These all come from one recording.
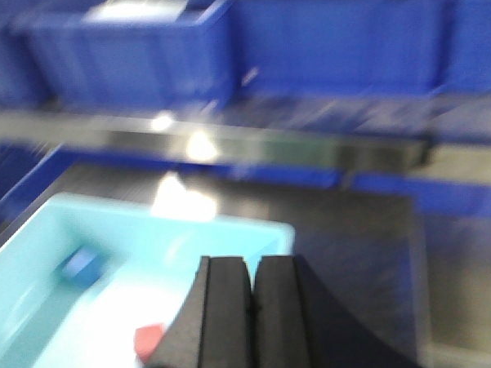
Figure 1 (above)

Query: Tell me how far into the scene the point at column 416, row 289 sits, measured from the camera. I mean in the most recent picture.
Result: 49.3 cm
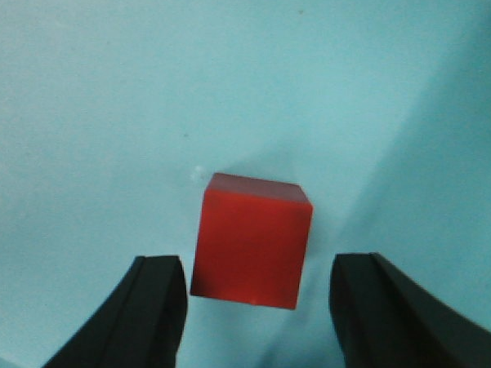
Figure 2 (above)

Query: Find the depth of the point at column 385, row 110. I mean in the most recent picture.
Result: 16.1 cm
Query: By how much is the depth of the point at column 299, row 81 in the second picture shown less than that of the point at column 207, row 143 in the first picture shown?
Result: 47.8 cm
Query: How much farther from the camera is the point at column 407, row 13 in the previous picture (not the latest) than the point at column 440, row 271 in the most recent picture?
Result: 45.2 cm
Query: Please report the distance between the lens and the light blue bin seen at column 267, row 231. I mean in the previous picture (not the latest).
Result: 44.8 cm
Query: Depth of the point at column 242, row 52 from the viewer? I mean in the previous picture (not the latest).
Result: 71.7 cm
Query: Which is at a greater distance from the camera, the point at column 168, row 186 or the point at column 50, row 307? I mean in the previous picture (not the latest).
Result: the point at column 168, row 186
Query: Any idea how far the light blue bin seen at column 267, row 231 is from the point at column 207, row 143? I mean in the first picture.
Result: 23.9 cm
